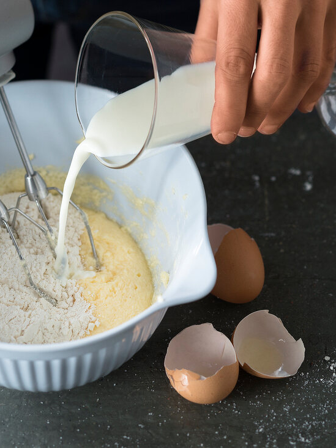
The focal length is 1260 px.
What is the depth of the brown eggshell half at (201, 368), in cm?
73.7
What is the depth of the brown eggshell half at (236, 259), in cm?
77.5
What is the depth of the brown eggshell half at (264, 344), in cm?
75.4
